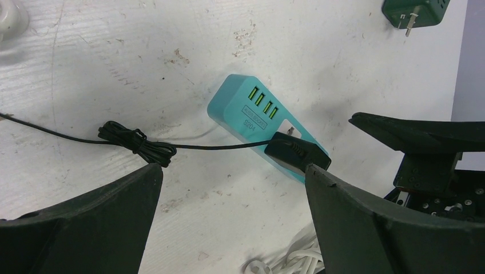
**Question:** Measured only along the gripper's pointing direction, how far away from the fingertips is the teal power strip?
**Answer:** about 7.8 cm

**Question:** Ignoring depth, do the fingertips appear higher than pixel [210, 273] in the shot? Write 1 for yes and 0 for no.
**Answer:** 1

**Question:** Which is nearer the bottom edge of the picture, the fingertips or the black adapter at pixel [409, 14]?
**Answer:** the fingertips

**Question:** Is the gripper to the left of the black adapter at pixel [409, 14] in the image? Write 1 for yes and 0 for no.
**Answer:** 1

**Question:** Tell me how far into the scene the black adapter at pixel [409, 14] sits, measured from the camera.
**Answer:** about 31.8 cm

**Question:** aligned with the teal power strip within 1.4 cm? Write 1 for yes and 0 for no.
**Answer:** 0

